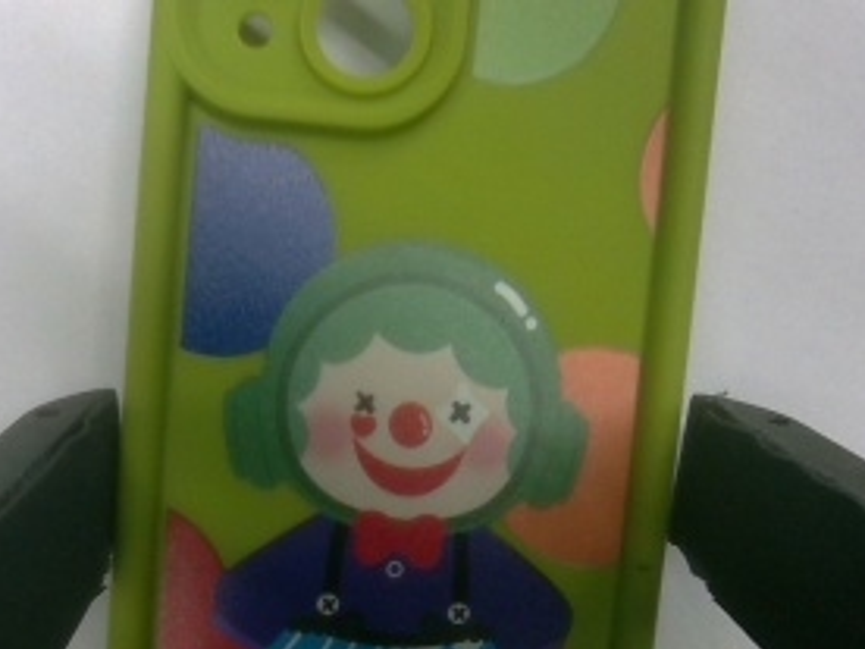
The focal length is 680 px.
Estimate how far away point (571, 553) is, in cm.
8.5
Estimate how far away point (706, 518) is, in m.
0.082
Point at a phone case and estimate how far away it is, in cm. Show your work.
Location: (421, 214)
Edges: (128, 355), (678, 395)
Apparent span = sqrt((678 - 128)**2 + (395 - 355)**2) = 551 px
Real span ~ 6.8 cm
Distance = focal length * real span / apparent span = 680 * 6.8 / 551 = 8.4 cm
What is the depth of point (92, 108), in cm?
10.1
